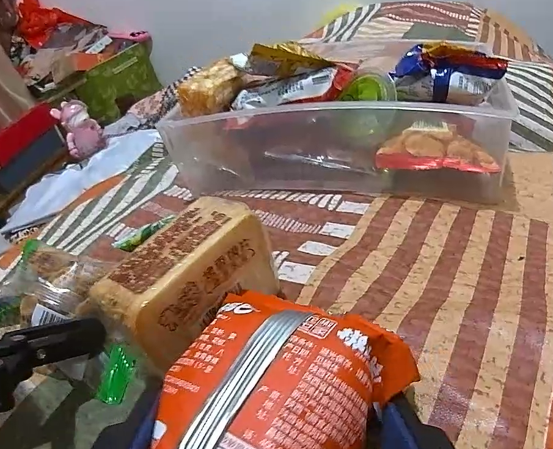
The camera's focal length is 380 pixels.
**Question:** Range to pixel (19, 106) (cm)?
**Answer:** Its depth is about 147.6 cm.

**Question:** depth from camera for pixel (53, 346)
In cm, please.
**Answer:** 14.4 cm or so.

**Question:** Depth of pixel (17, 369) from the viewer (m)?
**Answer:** Pixel (17, 369) sits about 0.120 m away.

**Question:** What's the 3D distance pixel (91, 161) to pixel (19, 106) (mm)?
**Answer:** Straight line: 1034 mm.

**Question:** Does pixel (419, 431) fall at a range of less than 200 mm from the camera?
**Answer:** yes

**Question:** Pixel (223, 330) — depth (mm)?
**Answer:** About 106 mm from the camera.

